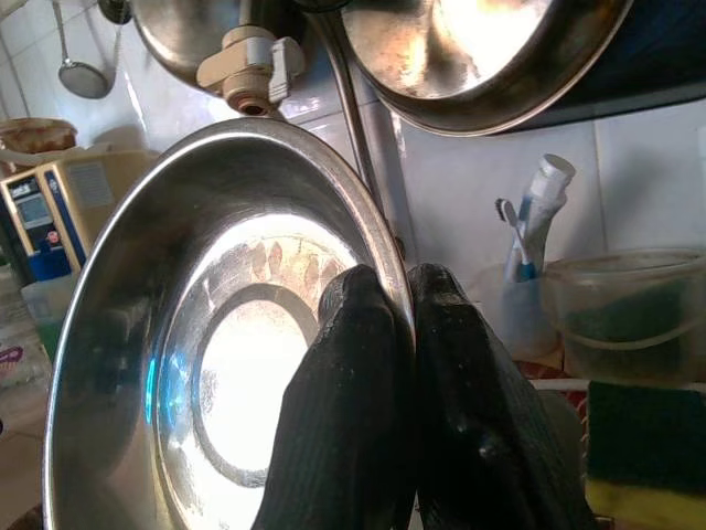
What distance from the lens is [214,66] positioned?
0.302 metres

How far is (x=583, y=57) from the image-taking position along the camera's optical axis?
12.89 inches

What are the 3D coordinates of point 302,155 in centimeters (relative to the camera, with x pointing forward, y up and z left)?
(10.7, 2.5, 1.2)

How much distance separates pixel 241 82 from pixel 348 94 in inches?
7.22

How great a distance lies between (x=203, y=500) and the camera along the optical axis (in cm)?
15.5

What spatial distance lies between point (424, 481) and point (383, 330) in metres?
0.023

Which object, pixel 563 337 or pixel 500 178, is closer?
pixel 563 337

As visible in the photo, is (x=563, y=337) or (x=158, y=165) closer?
(x=158, y=165)

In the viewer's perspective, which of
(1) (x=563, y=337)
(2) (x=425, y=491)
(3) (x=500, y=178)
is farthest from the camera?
(3) (x=500, y=178)

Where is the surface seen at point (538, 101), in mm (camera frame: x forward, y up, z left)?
(358, 126, -152)

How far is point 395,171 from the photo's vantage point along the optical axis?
1.604 feet

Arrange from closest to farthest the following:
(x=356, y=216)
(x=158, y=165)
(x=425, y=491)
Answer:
1. (x=425, y=491)
2. (x=356, y=216)
3. (x=158, y=165)

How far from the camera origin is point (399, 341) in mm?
76

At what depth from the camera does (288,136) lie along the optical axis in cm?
11.2

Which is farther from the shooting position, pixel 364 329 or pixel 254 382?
pixel 254 382

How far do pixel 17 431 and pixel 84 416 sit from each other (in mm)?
473

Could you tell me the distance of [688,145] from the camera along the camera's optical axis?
14.42 inches

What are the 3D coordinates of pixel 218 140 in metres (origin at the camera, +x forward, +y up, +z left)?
(0.130, 0.034, 0.039)

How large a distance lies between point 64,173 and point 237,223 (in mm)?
409

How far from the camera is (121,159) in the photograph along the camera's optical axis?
525 mm

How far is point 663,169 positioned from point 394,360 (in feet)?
1.367

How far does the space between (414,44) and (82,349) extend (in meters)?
0.337

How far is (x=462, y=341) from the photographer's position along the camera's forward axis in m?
0.067
